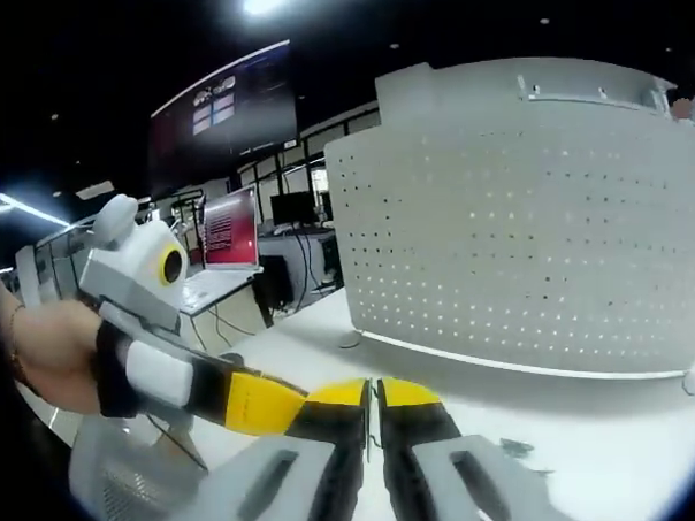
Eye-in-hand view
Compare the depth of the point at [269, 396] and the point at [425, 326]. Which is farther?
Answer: the point at [425, 326]
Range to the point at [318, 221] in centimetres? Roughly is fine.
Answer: roughly 312 cm
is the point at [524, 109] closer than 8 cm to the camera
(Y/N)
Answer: N
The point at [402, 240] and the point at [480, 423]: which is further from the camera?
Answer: the point at [402, 240]
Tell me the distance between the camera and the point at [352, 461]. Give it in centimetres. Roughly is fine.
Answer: roughly 5 cm
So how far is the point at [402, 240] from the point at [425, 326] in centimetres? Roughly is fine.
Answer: roughly 14 cm
